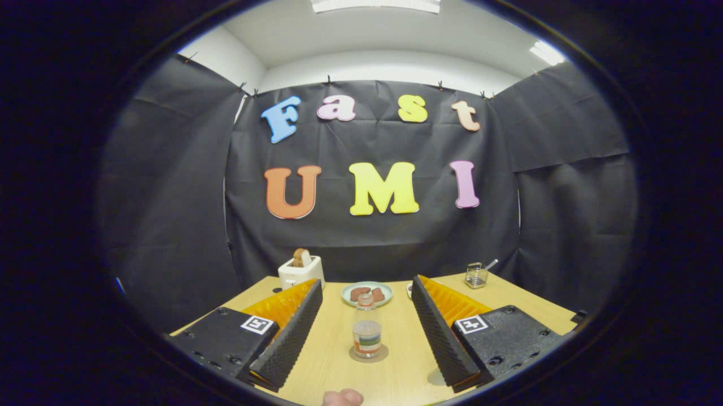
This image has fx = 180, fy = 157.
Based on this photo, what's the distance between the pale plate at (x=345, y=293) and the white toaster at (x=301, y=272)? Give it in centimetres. 21.6 cm
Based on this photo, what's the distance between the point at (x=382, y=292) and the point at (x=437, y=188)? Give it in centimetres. 67.0 cm
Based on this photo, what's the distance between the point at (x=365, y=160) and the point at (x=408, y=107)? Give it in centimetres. 56.4 cm
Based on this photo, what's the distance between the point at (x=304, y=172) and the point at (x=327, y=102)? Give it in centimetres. 59.9 cm
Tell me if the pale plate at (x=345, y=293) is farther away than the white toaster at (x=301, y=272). yes
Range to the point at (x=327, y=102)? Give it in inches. 39.6 in
